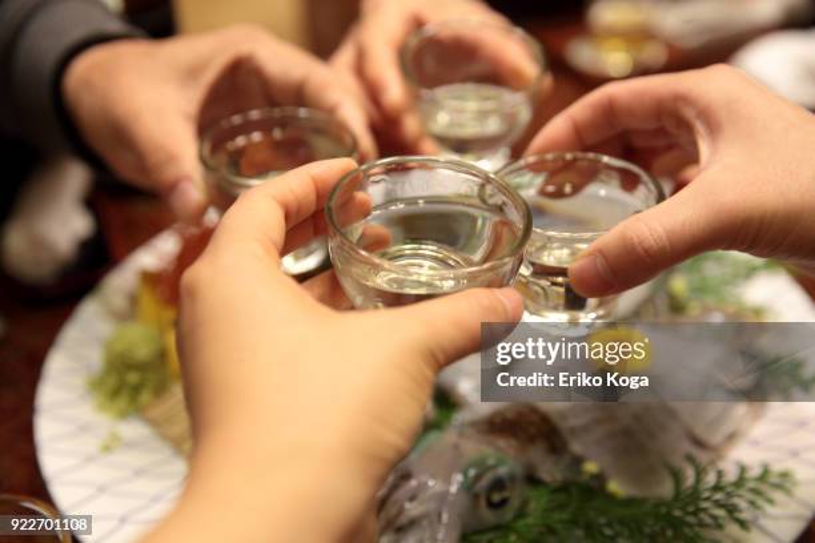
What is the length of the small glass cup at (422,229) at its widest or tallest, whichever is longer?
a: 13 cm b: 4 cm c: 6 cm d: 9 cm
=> c
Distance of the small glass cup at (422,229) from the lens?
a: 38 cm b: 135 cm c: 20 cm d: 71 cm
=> a
